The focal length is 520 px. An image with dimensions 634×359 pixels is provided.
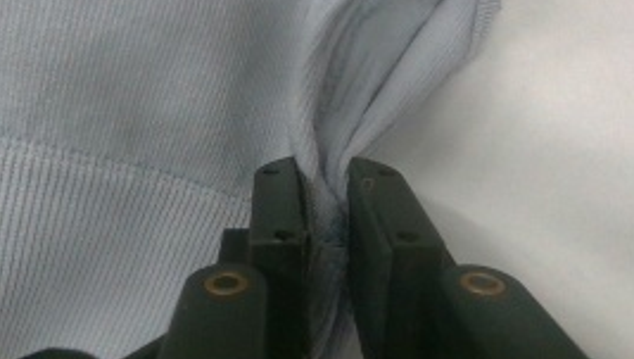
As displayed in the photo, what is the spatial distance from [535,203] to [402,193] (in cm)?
5.7

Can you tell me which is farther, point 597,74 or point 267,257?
point 597,74

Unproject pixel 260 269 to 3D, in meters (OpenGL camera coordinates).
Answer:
(-0.009, -0.013, -0.077)

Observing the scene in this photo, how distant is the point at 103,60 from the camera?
0.327 feet

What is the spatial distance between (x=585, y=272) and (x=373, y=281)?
70mm

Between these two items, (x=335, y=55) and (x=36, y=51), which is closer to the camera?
(x=36, y=51)

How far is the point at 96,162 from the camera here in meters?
0.099

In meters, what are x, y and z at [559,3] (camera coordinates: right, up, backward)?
(0.069, 0.051, -0.155)

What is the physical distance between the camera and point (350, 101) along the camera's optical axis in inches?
4.91

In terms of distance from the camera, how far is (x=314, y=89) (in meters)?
0.116

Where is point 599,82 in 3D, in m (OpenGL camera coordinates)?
(0.075, 0.026, -0.145)

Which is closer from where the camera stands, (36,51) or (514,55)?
(36,51)

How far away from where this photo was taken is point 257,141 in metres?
0.120

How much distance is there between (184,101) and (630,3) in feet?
0.425

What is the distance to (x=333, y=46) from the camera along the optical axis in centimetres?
11.7

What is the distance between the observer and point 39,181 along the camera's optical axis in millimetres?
94

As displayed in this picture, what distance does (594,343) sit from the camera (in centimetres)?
12.1

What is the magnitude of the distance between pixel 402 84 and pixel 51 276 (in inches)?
3.49

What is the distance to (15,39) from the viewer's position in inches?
3.70

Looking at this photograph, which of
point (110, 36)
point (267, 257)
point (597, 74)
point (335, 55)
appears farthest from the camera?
point (597, 74)

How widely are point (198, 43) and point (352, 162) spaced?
41 mm

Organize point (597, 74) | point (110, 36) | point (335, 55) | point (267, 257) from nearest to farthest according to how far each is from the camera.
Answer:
point (267, 257), point (110, 36), point (335, 55), point (597, 74)
